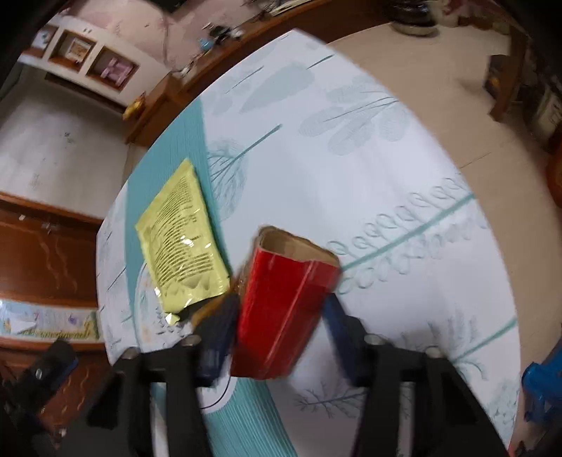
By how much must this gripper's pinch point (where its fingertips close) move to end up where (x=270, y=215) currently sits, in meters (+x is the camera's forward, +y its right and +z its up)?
(0.027, -0.009, 0.056)

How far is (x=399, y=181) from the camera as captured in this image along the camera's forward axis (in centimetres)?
11.5

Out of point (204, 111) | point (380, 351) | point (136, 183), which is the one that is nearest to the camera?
point (380, 351)

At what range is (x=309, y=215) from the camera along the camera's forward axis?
0.463 ft

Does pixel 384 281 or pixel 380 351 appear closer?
pixel 380 351

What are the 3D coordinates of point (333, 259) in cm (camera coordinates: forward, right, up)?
(12.3, 3.0, -1.0)

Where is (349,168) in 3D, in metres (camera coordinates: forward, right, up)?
(0.132, 0.045, 0.049)

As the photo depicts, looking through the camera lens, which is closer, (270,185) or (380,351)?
(380,351)

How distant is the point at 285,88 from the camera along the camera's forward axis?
172 mm

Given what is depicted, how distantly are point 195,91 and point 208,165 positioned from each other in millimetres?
1362

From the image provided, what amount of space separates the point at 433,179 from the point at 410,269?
5.7 centimetres

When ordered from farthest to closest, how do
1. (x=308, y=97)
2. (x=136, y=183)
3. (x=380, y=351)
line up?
(x=136, y=183) > (x=308, y=97) > (x=380, y=351)

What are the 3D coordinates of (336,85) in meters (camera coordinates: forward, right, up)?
(0.145, 0.047, 0.135)

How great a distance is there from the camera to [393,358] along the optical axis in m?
0.062

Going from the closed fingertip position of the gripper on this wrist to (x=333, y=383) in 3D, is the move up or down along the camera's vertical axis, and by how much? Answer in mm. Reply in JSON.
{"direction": "down", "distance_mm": 55}

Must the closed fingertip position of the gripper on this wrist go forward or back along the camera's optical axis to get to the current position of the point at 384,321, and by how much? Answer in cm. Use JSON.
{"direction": "back", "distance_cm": 2.1}

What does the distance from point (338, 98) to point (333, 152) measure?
0.055 meters

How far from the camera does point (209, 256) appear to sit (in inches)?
6.18

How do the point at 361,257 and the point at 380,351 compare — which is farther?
the point at 361,257

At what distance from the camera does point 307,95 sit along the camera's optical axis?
6.20 inches

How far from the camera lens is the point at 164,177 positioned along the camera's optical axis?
0.822ft

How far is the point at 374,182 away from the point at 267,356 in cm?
12.0

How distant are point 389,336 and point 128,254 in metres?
0.355

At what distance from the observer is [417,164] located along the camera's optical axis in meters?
0.109

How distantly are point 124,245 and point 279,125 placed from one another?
31.4 cm

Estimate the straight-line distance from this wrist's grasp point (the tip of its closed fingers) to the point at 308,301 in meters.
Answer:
0.032

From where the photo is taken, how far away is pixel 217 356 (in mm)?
69
